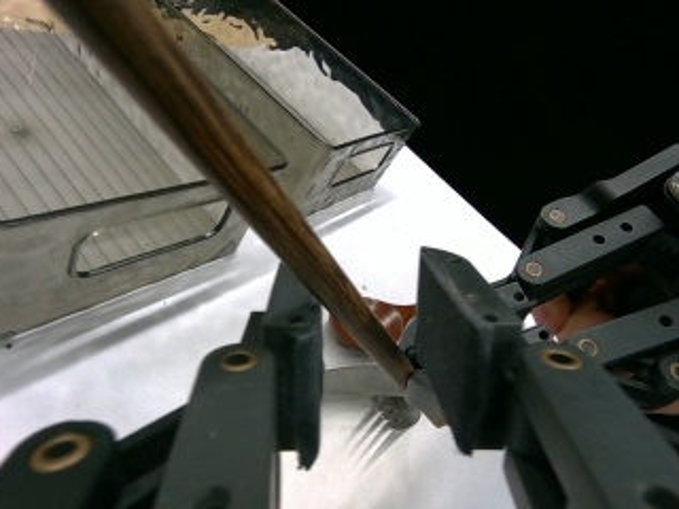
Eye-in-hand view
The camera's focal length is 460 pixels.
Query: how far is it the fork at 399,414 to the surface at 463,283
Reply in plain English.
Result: Going straight from the fork at 399,414 to the surface at 463,283 covers 207 millimetres.
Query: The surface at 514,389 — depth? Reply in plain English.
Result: The distance between the camera and the surface at 514,389 comes out to 72 millimetres.
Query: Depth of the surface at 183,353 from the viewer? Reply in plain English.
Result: The depth of the surface at 183,353 is 235 millimetres.
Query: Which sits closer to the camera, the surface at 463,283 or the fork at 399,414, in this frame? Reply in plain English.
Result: In the depth comparison of the surface at 463,283 and the fork at 399,414, the closer one is the surface at 463,283.
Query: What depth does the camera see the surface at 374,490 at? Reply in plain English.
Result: The surface at 374,490 appears at a camera distance of 238 millimetres.
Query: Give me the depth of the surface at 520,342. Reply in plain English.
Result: The camera is separated from the surface at 520,342 by 75 millimetres.
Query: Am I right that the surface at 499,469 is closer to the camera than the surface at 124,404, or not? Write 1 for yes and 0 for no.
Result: 0
